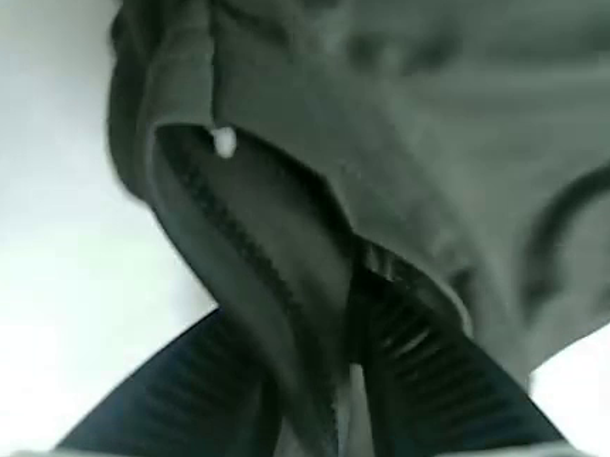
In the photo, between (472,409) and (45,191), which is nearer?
(472,409)

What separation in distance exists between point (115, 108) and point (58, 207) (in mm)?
30

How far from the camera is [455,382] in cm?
9.5

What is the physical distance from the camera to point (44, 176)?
0.16 metres

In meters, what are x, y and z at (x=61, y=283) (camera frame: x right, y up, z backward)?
(-0.059, -0.013, -0.164)

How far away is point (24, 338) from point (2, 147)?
0.154 feet

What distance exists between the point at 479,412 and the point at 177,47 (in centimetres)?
9.3

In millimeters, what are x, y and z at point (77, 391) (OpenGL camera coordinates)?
(-57, -41, -171)

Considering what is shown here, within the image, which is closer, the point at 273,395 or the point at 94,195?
the point at 273,395

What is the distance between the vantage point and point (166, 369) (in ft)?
0.32

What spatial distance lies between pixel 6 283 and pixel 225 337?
8.0 centimetres

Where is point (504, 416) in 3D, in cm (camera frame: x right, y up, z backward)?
(2.7, -2.6, -8.7)

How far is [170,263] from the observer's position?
0.17 m

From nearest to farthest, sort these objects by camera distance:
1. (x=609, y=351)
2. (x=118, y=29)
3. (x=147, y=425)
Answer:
(x=147, y=425), (x=118, y=29), (x=609, y=351)

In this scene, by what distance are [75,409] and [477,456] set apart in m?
0.12

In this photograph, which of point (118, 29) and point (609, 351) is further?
point (609, 351)

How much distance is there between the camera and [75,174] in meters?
0.16

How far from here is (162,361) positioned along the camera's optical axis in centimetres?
10.1

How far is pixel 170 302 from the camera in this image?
0.17 meters

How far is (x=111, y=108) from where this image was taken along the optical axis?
148 millimetres

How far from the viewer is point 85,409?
0.17m

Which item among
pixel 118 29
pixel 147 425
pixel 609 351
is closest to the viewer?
pixel 147 425

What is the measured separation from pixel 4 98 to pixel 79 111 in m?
0.02
